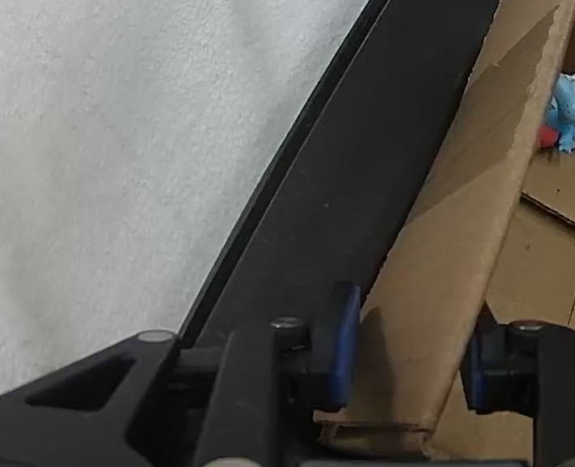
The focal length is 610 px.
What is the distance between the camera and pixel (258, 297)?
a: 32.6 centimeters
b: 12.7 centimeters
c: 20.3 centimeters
c
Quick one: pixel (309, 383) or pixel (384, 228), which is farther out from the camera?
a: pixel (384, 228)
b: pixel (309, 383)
a
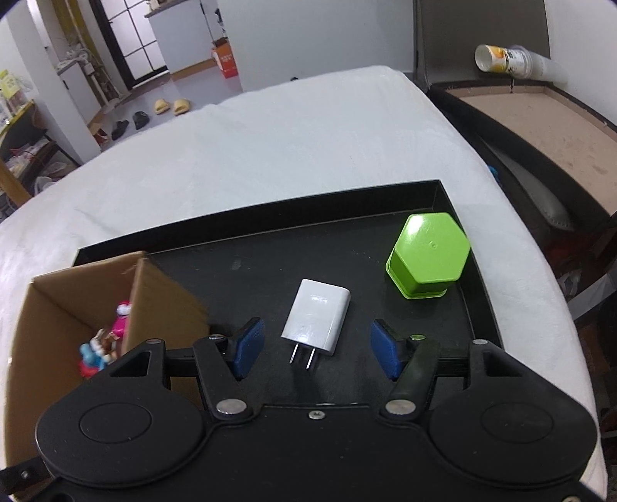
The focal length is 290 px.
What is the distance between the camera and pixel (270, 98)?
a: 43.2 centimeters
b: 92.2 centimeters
a
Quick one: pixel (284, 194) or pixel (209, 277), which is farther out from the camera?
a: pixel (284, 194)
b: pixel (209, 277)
a
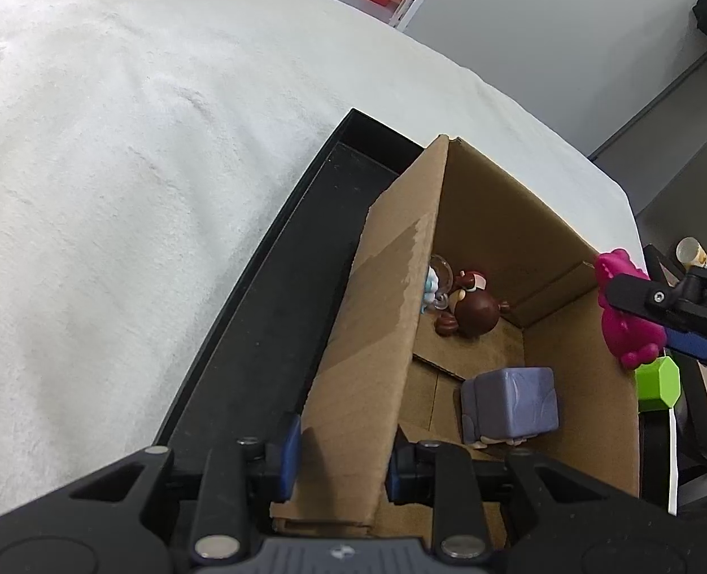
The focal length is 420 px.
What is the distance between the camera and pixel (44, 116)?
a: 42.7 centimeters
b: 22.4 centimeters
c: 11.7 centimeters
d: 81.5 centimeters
b
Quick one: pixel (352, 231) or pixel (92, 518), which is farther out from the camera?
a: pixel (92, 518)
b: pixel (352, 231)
b
